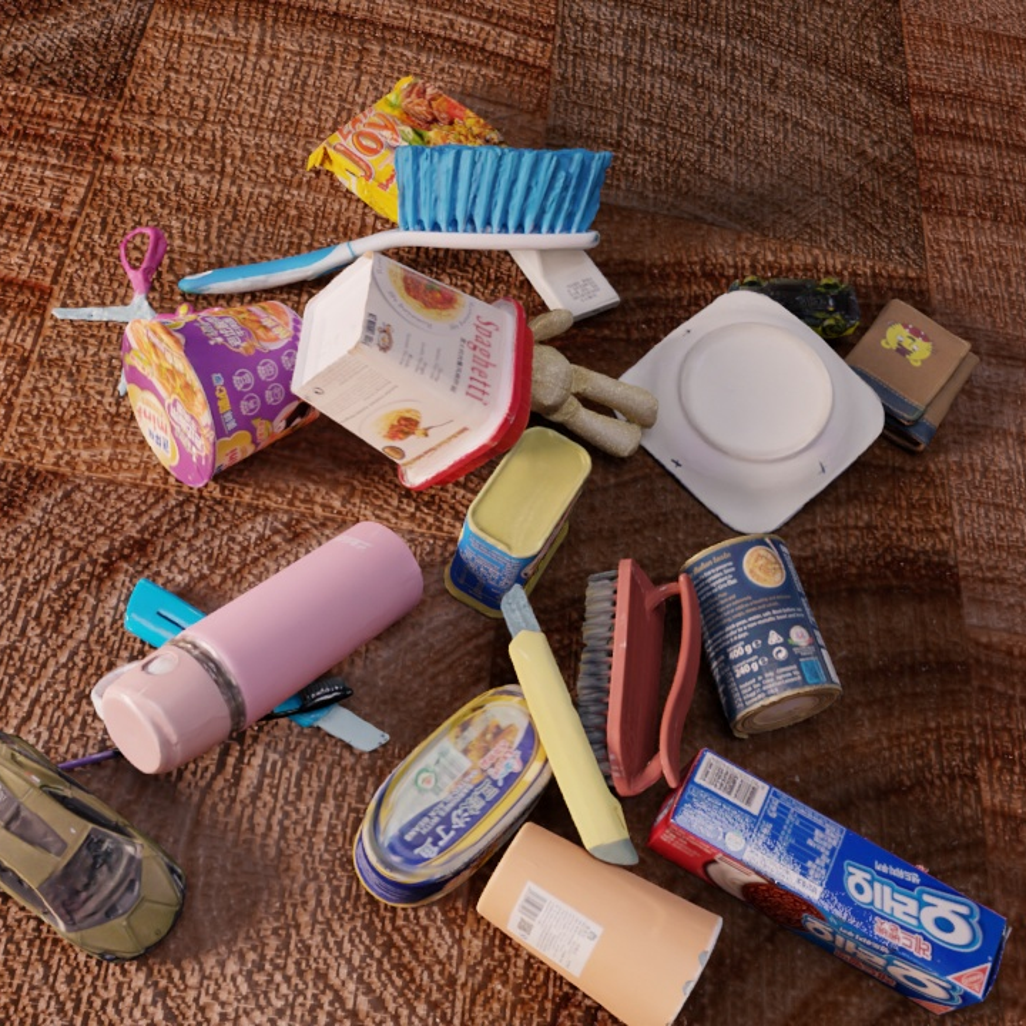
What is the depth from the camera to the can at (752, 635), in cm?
84.3
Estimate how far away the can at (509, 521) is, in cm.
84.6
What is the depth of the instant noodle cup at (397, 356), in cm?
82.9
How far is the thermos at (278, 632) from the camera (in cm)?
76.6
